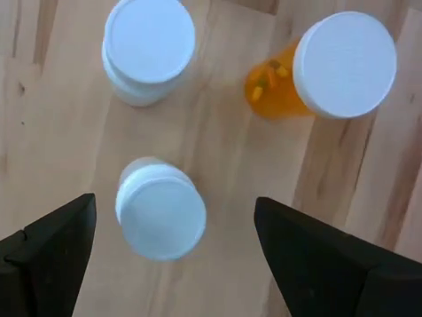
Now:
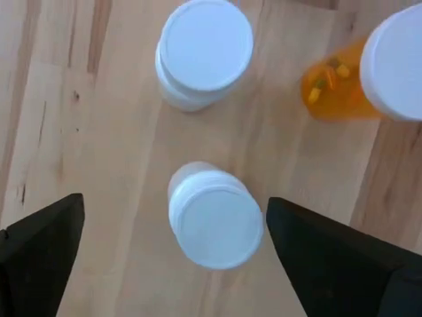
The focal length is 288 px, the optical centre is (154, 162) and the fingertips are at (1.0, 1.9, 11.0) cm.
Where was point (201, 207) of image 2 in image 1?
[147, 200]
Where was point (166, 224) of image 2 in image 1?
[113, 218]
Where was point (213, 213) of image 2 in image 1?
[158, 205]
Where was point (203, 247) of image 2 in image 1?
[150, 239]
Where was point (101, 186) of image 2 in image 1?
[47, 182]
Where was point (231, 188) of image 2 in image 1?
[177, 180]
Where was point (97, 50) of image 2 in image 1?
[44, 39]
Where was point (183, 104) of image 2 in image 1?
[132, 98]
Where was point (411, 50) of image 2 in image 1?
[335, 54]
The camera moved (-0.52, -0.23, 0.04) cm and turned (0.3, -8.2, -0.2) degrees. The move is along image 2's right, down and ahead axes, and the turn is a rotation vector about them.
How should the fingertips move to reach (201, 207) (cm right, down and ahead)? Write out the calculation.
Same point in image 1: (147, 200)
Lens distortion: small
Corrected for the turn = (147, 200) rotated by (-0.3, 8.2, 0.2) degrees = (188, 202)
Parallax in x = 188 - 201 = -13 px
Pixels from centre = 188 - 154 = 34 px
Depth = (focal length * move right - pixels from centre * move ahead) / parallax = (288 * (-0.52) - 34 * 0.04) / (-13) = (-149.76 - 1.36) / (-13) = -151.12 / (-13) = 11.6 cm
Right of the camera = (x - centre x) * depth / focal length = (201 - 154) * 11.6 / 288 = 1.9 cm
Down from the camera = (y - centre y) * depth / focal length = (207 - 162) * 11.6 / 288 = 1.8 cm
From the fingertips = (right, down, depth) - fingertips = (1.9, 1.8, 11.6) - (1.0, 1.9, 11.0) = (0.9, -0.1, 0.6) cm
Is that point where the fingertips would close? maybe
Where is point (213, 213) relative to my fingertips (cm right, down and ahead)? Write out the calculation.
Same point in image 1: (158, 205)
Lens distortion: small
Corrected for the turn = (158, 205) rotated by (-0.3, 8.2, 0.2) degrees = (199, 207)
Parallax in x = 199 - 213 = -14 px
Pixels from centre = 199 - 154 = 45 px
Depth = (focal length * move right - pixels from centre * move ahead) / parallax = (288 * (-0.52) - 45 * 0.04) / (-14) = (-149.76 - 1.8) / (-14) = -151.56 / (-14) = 10.8 cm
Right of the camera = (x - centre x) * depth / focal length = (213 - 154) * 10.8 / 288 = 2.2 cm
Down from the camera = (y - centre y) * depth / focal length = (213 - 162) * 10.8 / 288 = 1.9 cm
From the fingertips = (right, down, depth) - fingertips = (2.2, 1.9, 10.8) - (1.0, 1.9, 11.0) = (1.2, 0.0, -0.2) cm
Is that point where the fingertips would close? yes
